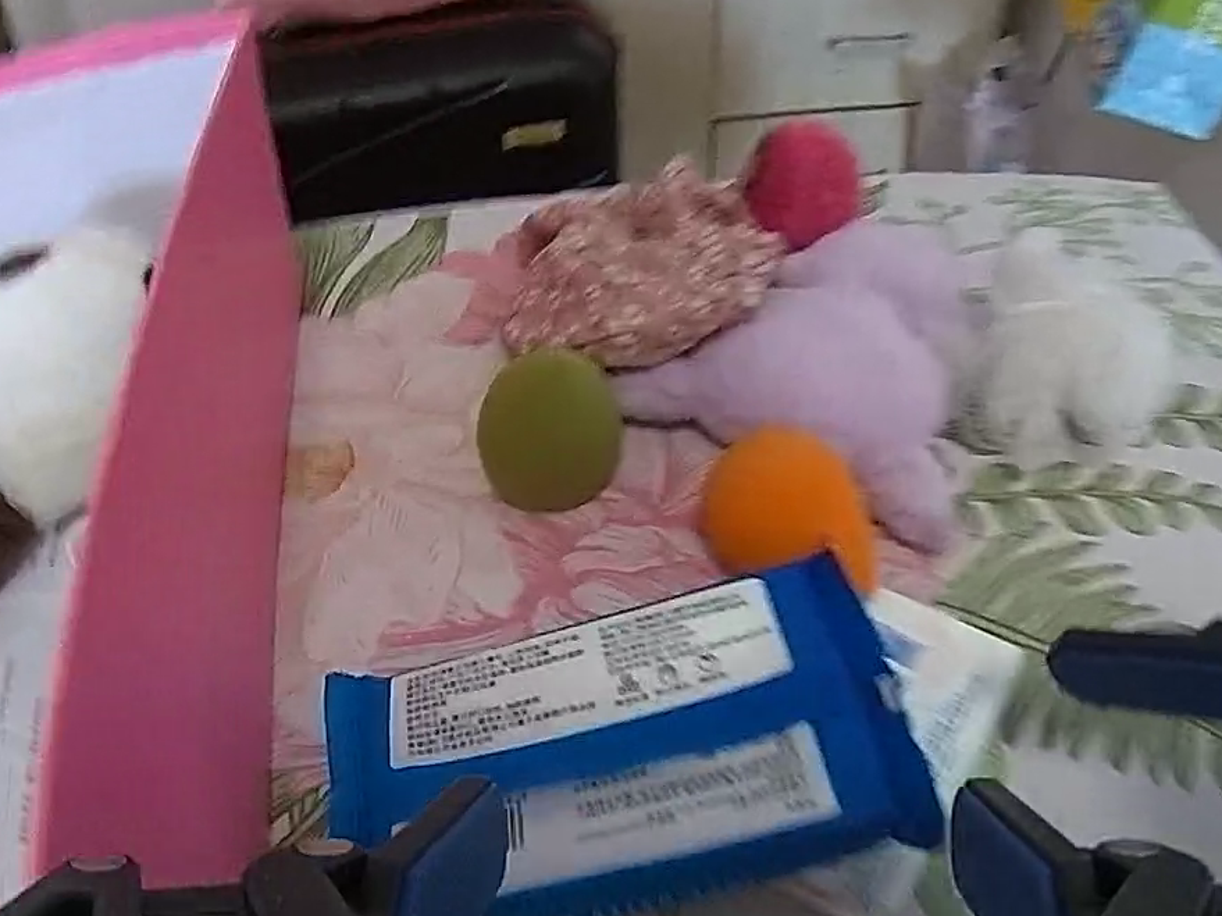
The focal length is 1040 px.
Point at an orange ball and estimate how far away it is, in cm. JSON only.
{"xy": [784, 510], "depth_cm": 25.9}
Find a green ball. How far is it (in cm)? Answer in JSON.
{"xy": [552, 432], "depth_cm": 27.2}
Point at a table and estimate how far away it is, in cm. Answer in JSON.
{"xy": [1123, 517], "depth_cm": 30.5}
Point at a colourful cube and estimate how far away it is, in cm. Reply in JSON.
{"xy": [1194, 29], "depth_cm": 63.8}
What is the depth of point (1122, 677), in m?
0.181
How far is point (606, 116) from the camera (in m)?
0.793
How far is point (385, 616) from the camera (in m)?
0.265
